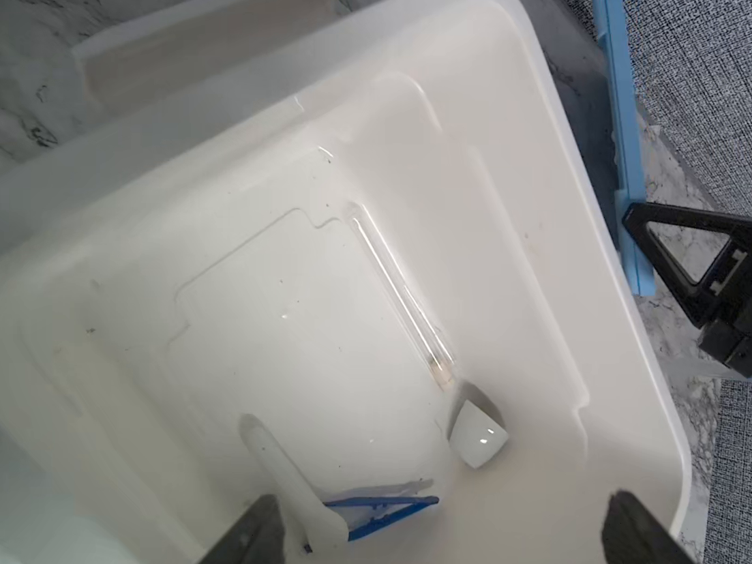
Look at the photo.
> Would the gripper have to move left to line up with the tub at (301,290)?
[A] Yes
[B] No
[A]
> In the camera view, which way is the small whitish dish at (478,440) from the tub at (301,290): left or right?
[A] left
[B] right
[B]
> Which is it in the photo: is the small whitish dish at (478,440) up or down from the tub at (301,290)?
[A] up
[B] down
[B]
